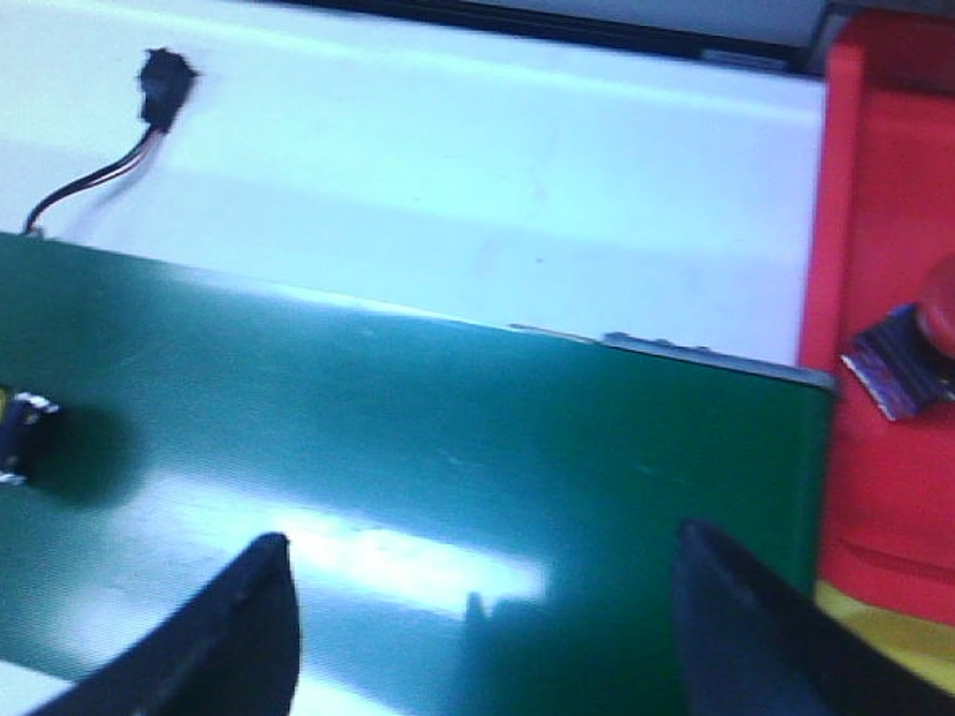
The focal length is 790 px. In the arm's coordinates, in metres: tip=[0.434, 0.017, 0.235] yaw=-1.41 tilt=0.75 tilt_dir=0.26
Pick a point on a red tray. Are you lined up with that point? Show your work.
Red tray: pixel (899, 195)
Where the gripper would land if it went straight down: (542, 645)
Gap right in the picture ≈ 0.164 m
Gap up in the picture ≈ 0.187 m
Picture right, in the arm's axes = (cos(yaw), sin(yaw)) = (cos(-1.41), sin(-1.41)) = (0.160, -0.987)
Picture up, in the arm's axes = (-sin(yaw), cos(yaw)) = (0.987, 0.160)
Move = gap right · picture right + gap up · picture up = 0.164 · (0.160, -0.987) + 0.187 · (0.987, 0.160) = (0.211, -0.132) m
Goal = tip + move = (0.434, 0.017) + (0.211, -0.132) = (0.645, -0.115) m
Length of the move = √(0.211² + (-0.132)²) = 0.249 m
Lined up (within 0.02 m)? 0.249 ≥ 0.02, so no
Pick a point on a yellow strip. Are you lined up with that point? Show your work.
Yellow strip: pixel (923, 640)
Where the gripper would land if it went straight down: (542, 645)
Gap right in the picture ≈ 0.135 m
Gap up in the picture ≈ 0.001 m
Picture right, in the arm's axes = (cos(yaw), sin(yaw)) = (cos(-1.41), sin(-1.41)) = (0.160, -0.987)
Picture up, in the arm's axes = (-sin(yaw), cos(yaw)) = (0.987, 0.160)
Move = gap right · picture right + gap up · picture up = 0.135 · (0.160, -0.987) + 0.001 · (0.987, 0.160) = (0.023, -0.133) m
Goal = tip + move = (0.434, 0.017) + (0.023, -0.133) = (0.457, -0.116) m
Length of the move = √(0.023² + (-0.133)²) = 0.135 m
Lined up (within 0.02 m)? 0.135 ≥ 0.02, so no
